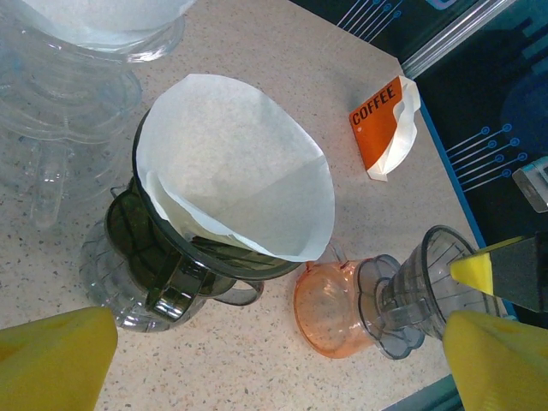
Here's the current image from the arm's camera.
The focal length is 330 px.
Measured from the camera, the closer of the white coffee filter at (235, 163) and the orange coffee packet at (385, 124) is the white coffee filter.
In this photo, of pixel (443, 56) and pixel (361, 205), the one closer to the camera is pixel (361, 205).
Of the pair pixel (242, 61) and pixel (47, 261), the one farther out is pixel (242, 61).
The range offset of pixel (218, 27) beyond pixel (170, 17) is 320 mm.
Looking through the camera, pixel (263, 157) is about 197 mm away.
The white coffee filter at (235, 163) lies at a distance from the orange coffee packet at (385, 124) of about 400 mm.
